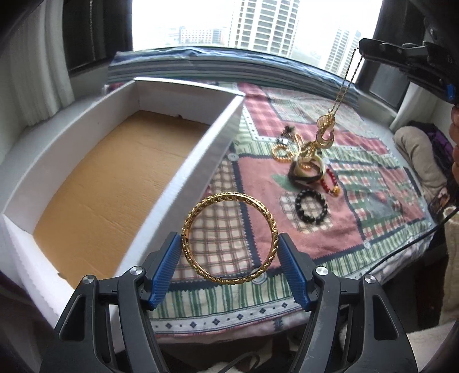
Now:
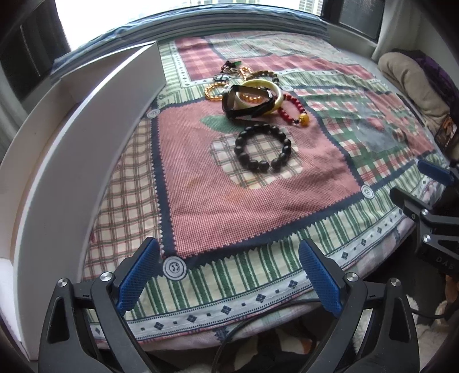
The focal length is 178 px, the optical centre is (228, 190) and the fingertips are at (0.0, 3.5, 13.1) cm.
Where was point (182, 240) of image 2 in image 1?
[265, 258]
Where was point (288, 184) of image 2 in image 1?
[324, 233]
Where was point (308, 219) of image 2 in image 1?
[332, 255]
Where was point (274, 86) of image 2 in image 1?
[321, 161]
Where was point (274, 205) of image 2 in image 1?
[316, 245]
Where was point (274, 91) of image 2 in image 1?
[320, 165]
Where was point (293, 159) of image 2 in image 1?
[327, 218]
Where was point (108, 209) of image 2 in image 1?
[203, 228]
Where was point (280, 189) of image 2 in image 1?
[320, 235]
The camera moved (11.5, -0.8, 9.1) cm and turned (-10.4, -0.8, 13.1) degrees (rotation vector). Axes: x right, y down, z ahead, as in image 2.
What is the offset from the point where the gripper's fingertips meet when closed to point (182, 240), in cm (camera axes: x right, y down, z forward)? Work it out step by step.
Same point in image 1: (265, 258)
Lens distortion: too large to triangulate
Depth by eye ≈ 15.8 cm
Right of the camera ≈ -4.2 cm
Down from the camera ≈ 4.7 cm
From the fingertips = (right, down, depth) - fingertips = (-4.2, 4.7, 15.8) - (0.0, 3.5, 13.1) = (-4.2, 1.2, 2.7) cm
Would closing now pinch that exact spot? no
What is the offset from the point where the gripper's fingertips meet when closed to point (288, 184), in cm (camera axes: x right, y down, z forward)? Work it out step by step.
Same point in image 1: (324, 233)
Lens distortion: too large to triangulate
Depth by eye ≈ 18.4 cm
Right of the camera ≈ 6.6 cm
Down from the camera ≈ -0.6 cm
From the fingertips = (right, down, depth) - fingertips = (6.6, -0.6, 18.4) - (0.0, 3.5, 13.1) = (6.6, -4.1, 5.3) cm
Would closing now pinch that exact spot? no
